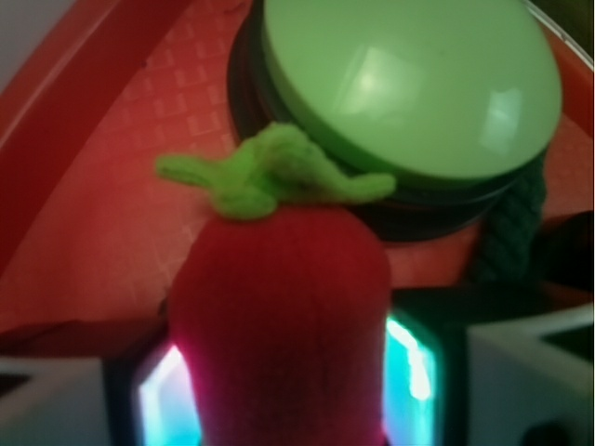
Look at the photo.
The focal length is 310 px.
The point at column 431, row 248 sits 9 centimetres from the camera.
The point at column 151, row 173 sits 8 centimetres from the camera.
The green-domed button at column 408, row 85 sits 6 centimetres from the camera.
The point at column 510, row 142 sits 6 centimetres from the camera.
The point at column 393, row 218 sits 7 centimetres from the camera.
